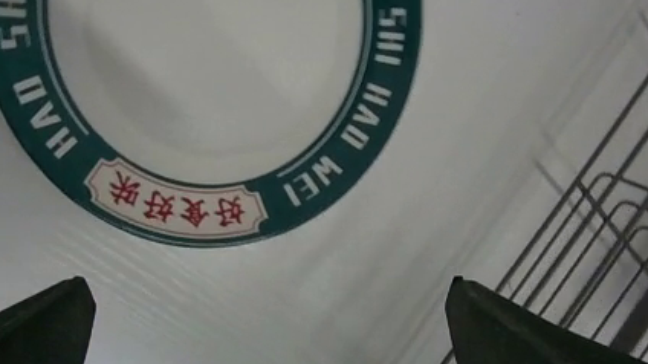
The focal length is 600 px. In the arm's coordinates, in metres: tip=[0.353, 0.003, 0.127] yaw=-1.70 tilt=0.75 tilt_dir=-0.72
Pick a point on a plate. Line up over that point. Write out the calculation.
Plate: pixel (200, 17)
Going straight down, the gripper lands at: (149, 200)
Error right in the image ≈ 0.026 m
Error up in the image ≈ 0.071 m
Image right, in the arm's axes = (cos(yaw), sin(yaw)) = (cos(-1.70), sin(-1.70)) = (-0.129, -0.992)
Image up, in the arm's axes = (-sin(yaw), cos(yaw)) = (0.992, -0.129)
Move = error right × image right + error up × image up = 0.026 × (-0.129, -0.992) + 0.071 × (0.992, -0.129) = (0.067, -0.035) m
Goal = tip + move = (0.353, 0.003) + (0.067, -0.035) = (0.420, -0.032) m
Length of the move = √(0.067² + (-0.035)²) = 0.076 m
Lined up already (within 0.02 m)? 0.076 ≥ 0.02, so no
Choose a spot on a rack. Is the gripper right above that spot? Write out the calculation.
Rack: pixel (601, 266)
Going straight down, the gripper lands at: (149, 200)
Error right in the image ≈ 0.295 m
Error up in the image ≈ -0.080 m
Image right, in the arm's axes = (cos(yaw), sin(yaw)) = (cos(-1.70), sin(-1.70)) = (-0.129, -0.992)
Image up, in the arm's axes = (-sin(yaw), cos(yaw)) = (0.992, -0.129)
Move = error right × image right + error up × image up = 0.295 × (-0.129, -0.992) + (-0.080) × (0.992, -0.129) = (-0.117, -0.282) m
Goal = tip + move = (0.353, 0.003) + (-0.117, -0.282) = (0.236, -0.279) m
Length of the move = √((-0.117)² + (-0.282)²) = 0.305 m
Lined up (within 0.02 m)? 0.305 ≥ 0.02, so no
